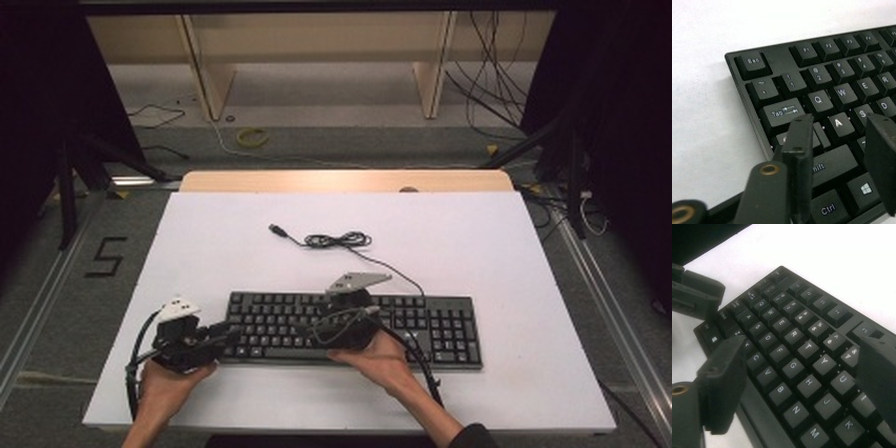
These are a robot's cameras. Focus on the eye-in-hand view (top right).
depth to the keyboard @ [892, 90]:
15 cm
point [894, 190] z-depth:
7 cm
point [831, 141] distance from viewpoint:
13 cm
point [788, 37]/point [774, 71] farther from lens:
point [788, 37]
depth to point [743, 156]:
14 cm
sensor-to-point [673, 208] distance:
6 cm
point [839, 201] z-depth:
11 cm
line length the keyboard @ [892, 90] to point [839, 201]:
9 cm
